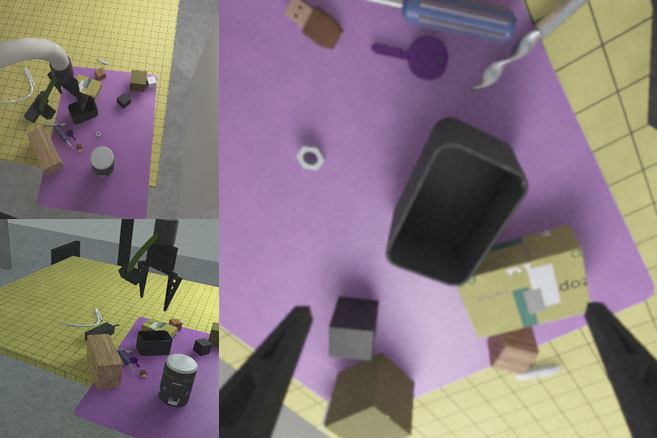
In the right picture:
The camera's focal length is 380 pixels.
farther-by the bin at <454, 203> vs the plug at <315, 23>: 6.7 cm
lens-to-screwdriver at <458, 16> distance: 20.8 cm
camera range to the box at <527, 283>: 28.9 cm
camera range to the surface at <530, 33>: 22.0 cm
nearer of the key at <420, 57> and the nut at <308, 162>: the key
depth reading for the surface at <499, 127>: 25.8 cm
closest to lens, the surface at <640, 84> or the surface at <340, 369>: the surface at <640, 84>
